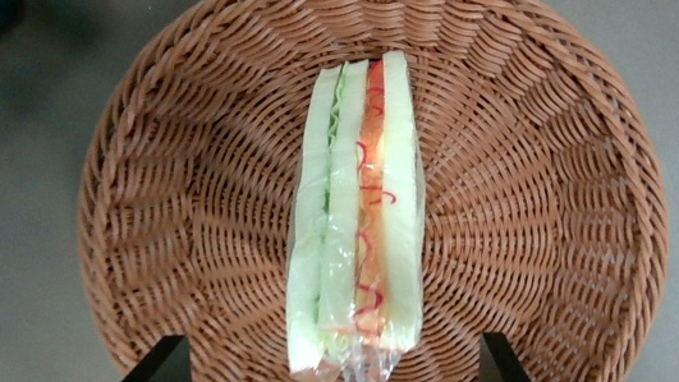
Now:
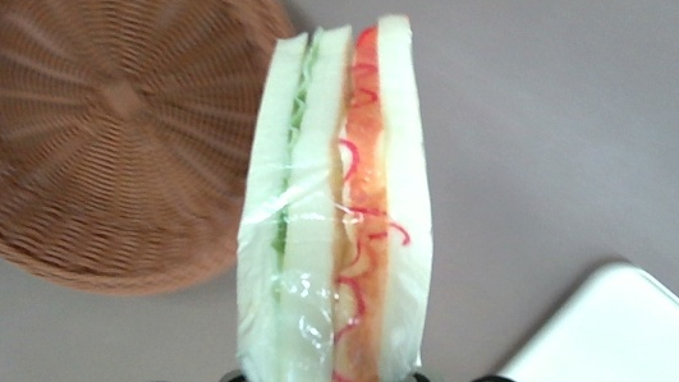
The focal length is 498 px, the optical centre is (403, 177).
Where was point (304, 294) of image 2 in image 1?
moved
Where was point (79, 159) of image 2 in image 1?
hidden
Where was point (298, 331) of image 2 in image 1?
moved
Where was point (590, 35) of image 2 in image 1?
out of view
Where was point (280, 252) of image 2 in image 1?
moved
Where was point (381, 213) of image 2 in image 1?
moved
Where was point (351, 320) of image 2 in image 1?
moved
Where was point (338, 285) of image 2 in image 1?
moved
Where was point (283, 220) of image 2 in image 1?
moved
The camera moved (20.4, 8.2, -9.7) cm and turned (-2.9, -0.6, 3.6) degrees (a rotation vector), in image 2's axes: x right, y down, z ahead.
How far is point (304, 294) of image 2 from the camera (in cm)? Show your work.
In image 1: it moved, so can't triangulate
Estimated depth ≈ 10.7 cm
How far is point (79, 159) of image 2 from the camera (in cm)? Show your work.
In image 1: hidden, so can't triangulate
Estimated depth ≈ 39.5 cm
